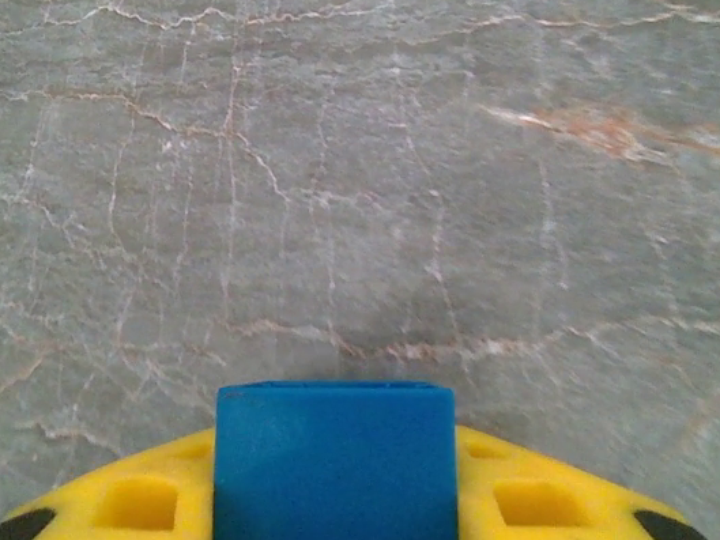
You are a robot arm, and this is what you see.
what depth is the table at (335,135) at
11.6 centimetres

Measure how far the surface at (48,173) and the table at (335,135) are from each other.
6.8 centimetres

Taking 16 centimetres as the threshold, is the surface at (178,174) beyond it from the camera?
No

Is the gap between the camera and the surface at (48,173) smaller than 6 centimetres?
No

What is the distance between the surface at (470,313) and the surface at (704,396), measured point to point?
4.5 centimetres

